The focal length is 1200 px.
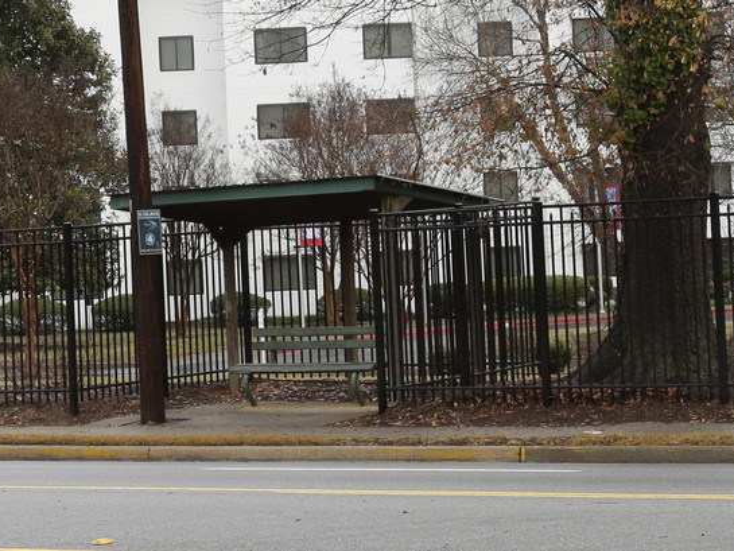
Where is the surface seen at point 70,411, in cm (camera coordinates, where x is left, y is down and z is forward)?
(405, 186, 1628)

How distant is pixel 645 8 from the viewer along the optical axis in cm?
1441

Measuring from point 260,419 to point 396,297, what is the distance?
2346mm

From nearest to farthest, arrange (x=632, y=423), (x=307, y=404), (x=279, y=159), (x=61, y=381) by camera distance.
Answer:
(x=632, y=423) → (x=307, y=404) → (x=61, y=381) → (x=279, y=159)

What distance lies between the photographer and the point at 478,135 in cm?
1785

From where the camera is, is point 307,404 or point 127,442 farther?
point 307,404

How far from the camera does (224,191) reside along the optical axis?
15626 mm

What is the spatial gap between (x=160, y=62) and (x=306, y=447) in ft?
128

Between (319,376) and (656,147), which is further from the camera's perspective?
(319,376)

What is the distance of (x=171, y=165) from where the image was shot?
40.1m

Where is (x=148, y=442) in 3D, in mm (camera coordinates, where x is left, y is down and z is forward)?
(2546, 1949, 13921)

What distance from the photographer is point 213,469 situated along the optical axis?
40.5 feet

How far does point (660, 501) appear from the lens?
923cm

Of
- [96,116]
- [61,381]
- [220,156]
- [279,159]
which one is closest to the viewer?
[61,381]

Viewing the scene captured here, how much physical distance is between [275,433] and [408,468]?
2.45m

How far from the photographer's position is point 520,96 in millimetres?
17202

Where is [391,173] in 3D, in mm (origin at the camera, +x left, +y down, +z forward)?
(-634, -2679, 31308)

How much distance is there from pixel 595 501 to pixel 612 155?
7.97m

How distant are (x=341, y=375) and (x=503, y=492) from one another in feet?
36.5

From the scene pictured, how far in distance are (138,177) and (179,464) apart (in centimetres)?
391

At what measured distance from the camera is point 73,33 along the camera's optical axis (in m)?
33.1

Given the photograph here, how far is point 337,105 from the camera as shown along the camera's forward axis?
33.4m

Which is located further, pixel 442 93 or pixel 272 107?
pixel 272 107
